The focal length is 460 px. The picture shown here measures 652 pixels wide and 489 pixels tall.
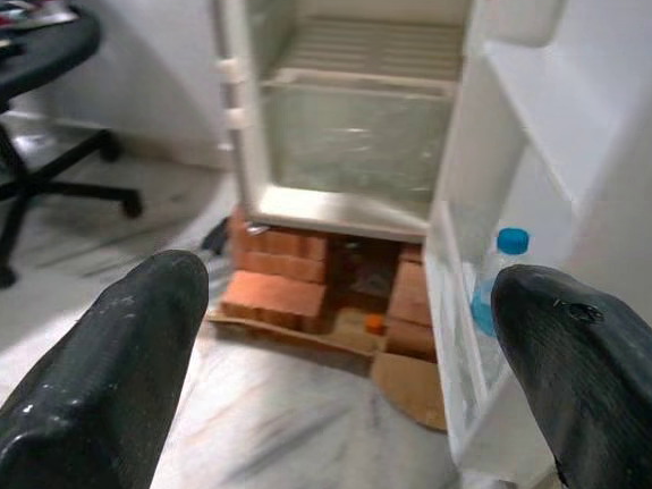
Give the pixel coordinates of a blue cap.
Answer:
(513, 242)

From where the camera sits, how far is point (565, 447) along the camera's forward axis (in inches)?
2.90

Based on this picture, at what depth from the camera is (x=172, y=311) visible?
7.8 centimetres

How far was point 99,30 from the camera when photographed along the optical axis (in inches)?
39.26

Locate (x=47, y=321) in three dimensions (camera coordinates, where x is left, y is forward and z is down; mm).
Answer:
(609, 984, 168)

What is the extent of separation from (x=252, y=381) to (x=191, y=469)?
18.8cm

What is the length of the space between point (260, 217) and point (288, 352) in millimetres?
284

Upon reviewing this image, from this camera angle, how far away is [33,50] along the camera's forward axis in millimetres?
911

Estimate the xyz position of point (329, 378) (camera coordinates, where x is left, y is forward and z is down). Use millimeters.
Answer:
(-7, 904, 265)

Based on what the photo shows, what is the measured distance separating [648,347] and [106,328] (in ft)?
0.253

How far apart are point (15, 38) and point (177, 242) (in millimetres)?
539

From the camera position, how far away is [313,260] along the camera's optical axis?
37.58 inches

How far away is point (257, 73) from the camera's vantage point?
0.790m

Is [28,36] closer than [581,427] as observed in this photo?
No

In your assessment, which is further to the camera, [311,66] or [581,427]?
[311,66]

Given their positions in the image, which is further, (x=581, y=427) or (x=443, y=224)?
(x=443, y=224)

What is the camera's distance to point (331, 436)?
829mm

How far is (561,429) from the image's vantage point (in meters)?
0.074
